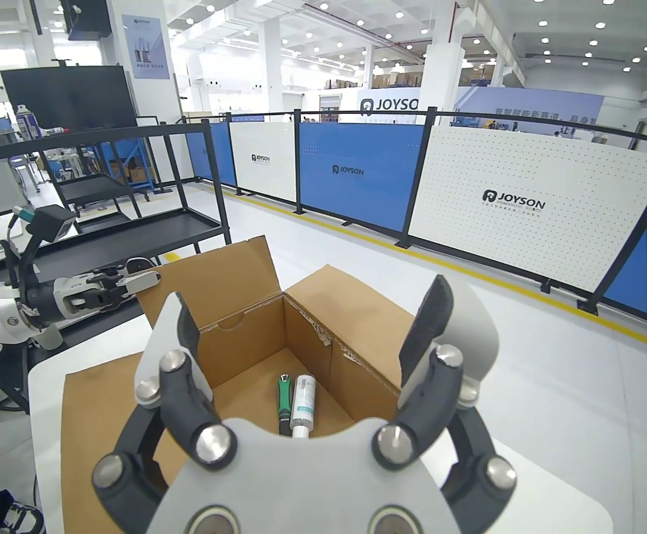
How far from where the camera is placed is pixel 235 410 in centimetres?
44.6

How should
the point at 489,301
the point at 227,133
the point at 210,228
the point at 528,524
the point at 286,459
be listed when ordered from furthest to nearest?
1. the point at 227,133
2. the point at 489,301
3. the point at 210,228
4. the point at 528,524
5. the point at 286,459

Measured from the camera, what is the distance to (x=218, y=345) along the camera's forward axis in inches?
16.95

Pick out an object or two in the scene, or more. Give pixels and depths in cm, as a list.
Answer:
- white bottle (305,400): 42.5 cm
- green-handled ratchet wrench (283,400): 43.8 cm
- black shelf cart (126,238): 82.1 cm

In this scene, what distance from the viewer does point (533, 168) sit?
1.657 meters

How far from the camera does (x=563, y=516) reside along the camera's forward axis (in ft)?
0.994

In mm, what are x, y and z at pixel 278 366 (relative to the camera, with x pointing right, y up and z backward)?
(-92, -213, -522)

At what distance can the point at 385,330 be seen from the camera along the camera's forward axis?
1.262 ft

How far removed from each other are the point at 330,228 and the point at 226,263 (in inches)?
92.00

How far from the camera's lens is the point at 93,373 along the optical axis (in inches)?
12.68

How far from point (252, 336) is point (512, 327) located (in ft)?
5.637

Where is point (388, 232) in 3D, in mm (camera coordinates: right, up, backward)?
(701, 349, -2534)

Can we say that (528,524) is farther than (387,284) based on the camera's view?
No

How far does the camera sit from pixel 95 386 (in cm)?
30.9

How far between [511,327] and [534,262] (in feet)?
2.452

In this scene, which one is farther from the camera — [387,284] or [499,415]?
[387,284]

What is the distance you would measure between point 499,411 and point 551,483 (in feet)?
3.050

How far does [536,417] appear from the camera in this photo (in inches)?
41.40
